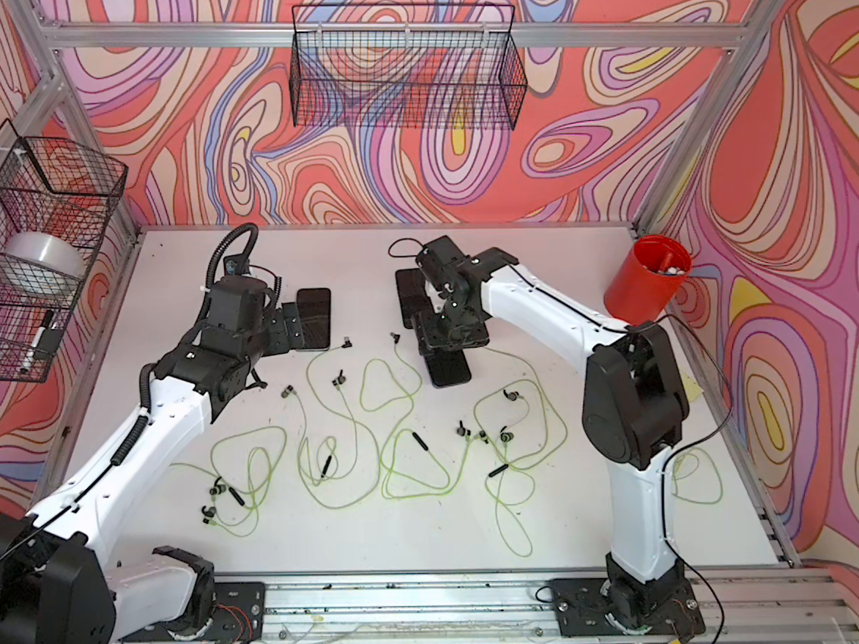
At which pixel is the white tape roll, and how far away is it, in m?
(39, 259), 0.743 m
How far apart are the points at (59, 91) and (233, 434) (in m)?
0.676
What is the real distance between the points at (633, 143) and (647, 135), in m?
0.029
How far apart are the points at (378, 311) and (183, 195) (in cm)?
51.4
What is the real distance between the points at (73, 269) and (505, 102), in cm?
72.3
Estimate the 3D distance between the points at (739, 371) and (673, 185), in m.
0.410
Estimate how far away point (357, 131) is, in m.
1.091
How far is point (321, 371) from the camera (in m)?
0.999
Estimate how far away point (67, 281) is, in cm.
72.4
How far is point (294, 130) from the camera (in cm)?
107.8
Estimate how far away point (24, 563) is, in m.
0.445
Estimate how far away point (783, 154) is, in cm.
84.9
